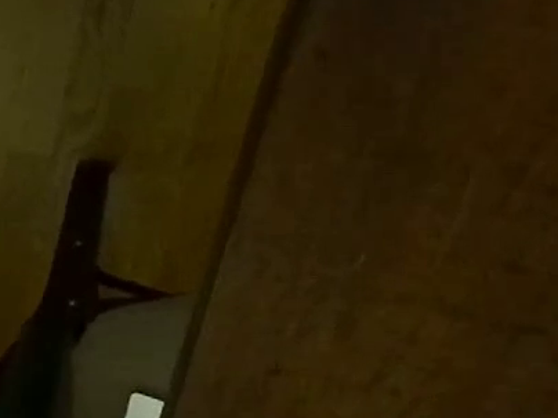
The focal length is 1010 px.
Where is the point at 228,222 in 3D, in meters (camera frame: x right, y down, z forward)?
(-0.023, 0.006, 0.451)

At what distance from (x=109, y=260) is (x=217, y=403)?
34.53 inches

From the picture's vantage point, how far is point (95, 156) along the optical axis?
128.4 centimetres

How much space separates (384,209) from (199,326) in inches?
4.02

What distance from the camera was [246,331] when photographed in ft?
1.532

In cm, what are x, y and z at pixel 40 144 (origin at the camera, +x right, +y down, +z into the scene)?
(-30.7, -8.4, 128.0)

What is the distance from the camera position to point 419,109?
1.386 ft

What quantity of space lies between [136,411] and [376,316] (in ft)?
1.464

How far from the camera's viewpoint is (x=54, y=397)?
0.129 m

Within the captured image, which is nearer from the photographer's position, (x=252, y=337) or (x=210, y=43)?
(x=252, y=337)

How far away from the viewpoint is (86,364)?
0.875 metres

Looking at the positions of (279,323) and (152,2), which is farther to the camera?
(152,2)

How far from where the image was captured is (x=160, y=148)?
128.0 centimetres

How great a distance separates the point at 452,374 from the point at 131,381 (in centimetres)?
43.8

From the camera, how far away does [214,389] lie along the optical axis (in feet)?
1.573

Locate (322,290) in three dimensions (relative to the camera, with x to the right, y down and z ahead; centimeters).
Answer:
(1.8, 3.7, 45.7)

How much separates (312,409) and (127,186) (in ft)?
2.803

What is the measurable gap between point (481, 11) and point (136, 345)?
53.1 centimetres

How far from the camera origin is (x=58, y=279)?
3.132 ft

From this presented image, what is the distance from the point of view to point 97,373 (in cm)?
86.8

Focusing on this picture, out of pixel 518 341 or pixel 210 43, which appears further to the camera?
pixel 210 43
